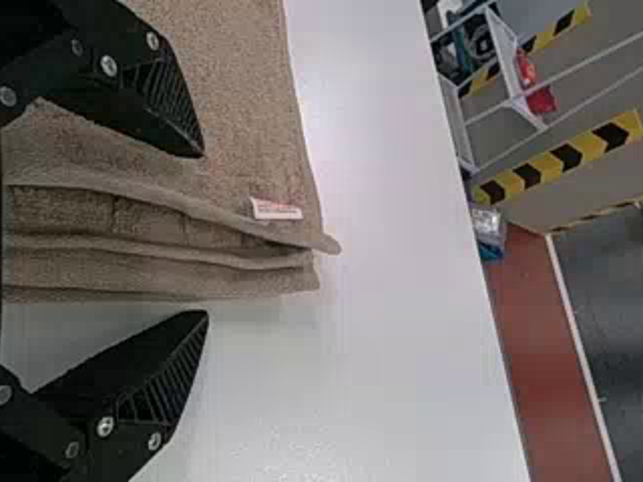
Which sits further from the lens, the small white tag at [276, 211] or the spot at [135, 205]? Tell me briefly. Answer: The small white tag at [276, 211], by depth.
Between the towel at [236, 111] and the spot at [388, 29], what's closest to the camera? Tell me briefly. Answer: The towel at [236, 111], I think.
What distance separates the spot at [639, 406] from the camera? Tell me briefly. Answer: Depth: 279.5 centimetres.
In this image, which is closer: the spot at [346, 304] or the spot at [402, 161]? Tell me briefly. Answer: The spot at [346, 304] is closer.
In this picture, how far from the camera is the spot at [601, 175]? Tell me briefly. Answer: The spot at [601, 175] sits about 191.2 centimetres away.
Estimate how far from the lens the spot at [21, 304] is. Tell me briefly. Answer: 15.7 centimetres or so.
